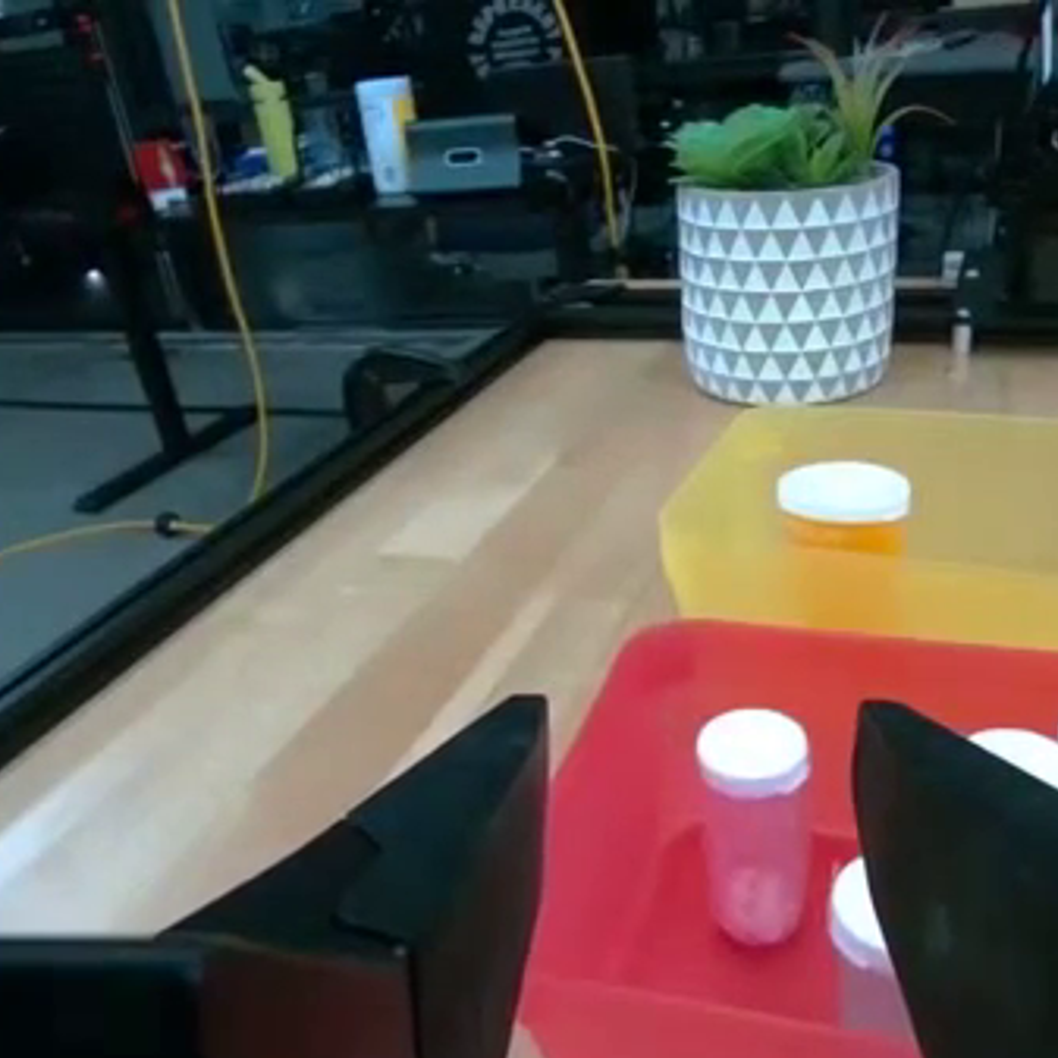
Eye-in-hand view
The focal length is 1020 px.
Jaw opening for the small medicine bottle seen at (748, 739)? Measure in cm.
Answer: 2.5 cm.
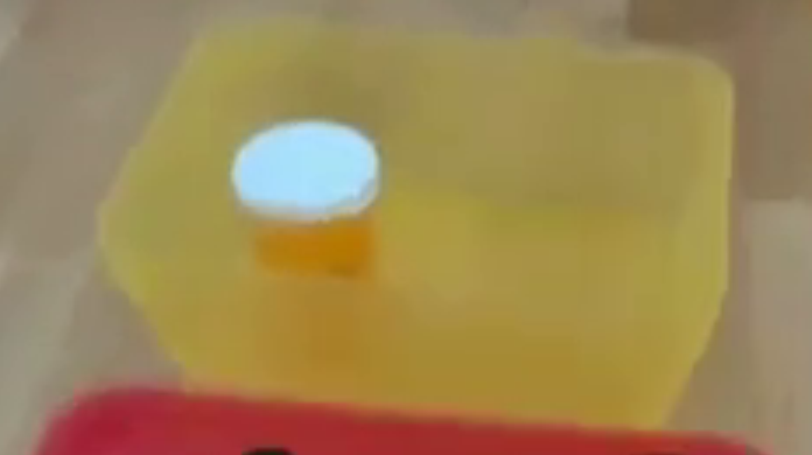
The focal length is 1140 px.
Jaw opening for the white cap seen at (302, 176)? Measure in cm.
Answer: 4.5 cm.
